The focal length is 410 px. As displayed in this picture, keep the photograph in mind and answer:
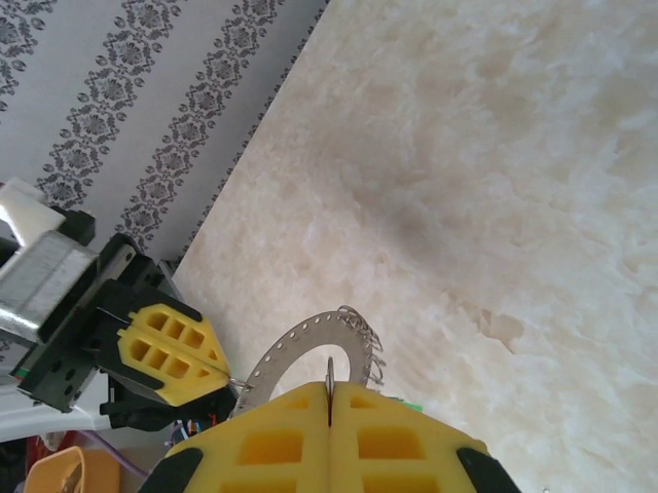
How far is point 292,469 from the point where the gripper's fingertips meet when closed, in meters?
0.035

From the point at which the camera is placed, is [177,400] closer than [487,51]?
Yes

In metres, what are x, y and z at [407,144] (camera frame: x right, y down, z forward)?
(0.092, -0.125, 0.475)

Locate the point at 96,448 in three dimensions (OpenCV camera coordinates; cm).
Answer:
(-41.3, 35.0, 70.9)

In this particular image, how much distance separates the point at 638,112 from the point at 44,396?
464mm

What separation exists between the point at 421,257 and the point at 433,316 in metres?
0.064

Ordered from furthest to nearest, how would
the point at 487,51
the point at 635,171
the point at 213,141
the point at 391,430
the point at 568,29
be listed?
the point at 213,141 → the point at 487,51 → the point at 568,29 → the point at 635,171 → the point at 391,430

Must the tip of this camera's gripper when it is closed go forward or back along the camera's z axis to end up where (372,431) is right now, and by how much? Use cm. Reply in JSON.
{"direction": "back", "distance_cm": 2.2}

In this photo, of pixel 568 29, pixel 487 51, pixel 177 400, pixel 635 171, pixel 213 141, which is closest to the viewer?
pixel 177 400

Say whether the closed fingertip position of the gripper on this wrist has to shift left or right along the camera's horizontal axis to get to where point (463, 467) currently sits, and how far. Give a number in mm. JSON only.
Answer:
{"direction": "right", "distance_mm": 19}

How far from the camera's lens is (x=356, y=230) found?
0.491m

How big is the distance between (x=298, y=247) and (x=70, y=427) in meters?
0.332

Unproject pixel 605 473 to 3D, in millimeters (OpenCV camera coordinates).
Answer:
(195, 158, 284)

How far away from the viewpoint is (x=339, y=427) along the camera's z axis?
70 mm

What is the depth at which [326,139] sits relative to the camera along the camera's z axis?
0.570 m

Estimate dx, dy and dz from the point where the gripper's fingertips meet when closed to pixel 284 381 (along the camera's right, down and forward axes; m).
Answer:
(-0.056, 0.126, 0.405)

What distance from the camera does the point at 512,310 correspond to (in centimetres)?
35.2

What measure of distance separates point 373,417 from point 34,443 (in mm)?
1082

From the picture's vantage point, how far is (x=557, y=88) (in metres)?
0.378

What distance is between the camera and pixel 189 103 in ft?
2.215

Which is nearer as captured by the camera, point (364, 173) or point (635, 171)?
point (635, 171)

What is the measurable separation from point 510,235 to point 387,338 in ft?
0.522

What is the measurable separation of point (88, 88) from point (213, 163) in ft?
0.751

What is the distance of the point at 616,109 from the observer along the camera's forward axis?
1.120 ft

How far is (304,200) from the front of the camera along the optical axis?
1.852 ft

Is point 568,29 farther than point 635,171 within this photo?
Yes

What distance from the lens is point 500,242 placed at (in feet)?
1.230
